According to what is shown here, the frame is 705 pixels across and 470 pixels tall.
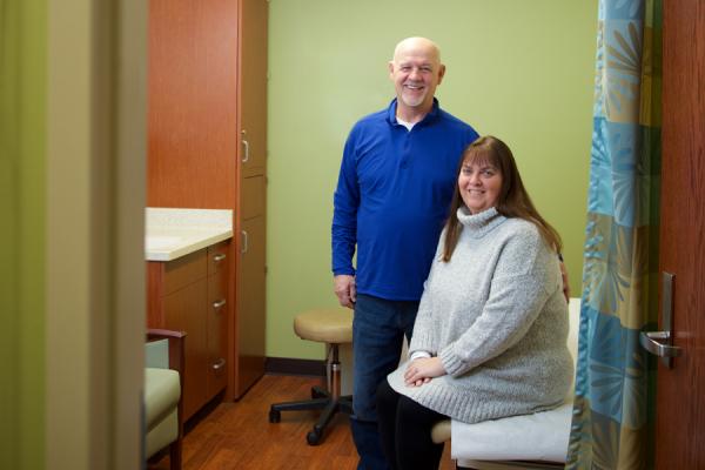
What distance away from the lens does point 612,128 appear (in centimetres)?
161

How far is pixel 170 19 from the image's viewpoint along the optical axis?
4.19 metres

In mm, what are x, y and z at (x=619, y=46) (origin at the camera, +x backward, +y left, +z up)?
(-1604, -488, 344)

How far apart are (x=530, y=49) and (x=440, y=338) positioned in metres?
2.28

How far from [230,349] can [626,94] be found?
302 centimetres

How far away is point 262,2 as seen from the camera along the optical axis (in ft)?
14.7

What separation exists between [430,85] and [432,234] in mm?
497

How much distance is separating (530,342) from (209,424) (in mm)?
1954

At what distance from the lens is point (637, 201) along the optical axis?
1.61 meters

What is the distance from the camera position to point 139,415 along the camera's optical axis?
0.93 meters

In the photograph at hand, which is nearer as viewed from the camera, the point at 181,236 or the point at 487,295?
the point at 487,295

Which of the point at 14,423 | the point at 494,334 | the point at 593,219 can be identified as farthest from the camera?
the point at 494,334

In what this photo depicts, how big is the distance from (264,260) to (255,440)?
1197 mm

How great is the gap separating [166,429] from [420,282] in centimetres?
100

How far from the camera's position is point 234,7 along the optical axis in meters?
4.11

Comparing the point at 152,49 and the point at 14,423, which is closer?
the point at 14,423

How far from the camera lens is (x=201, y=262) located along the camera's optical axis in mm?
3926

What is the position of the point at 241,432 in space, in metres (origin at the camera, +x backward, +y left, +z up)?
(-3.88, 0.49, -0.87)

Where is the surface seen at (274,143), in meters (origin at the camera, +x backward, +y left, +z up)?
(-4.69, 0.42, 0.49)

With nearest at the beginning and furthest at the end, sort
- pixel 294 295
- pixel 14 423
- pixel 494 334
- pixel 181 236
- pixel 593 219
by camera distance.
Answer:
1. pixel 14 423
2. pixel 593 219
3. pixel 494 334
4. pixel 181 236
5. pixel 294 295

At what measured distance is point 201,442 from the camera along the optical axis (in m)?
3.75

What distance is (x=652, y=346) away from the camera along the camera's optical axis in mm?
1504

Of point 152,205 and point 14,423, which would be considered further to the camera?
point 152,205
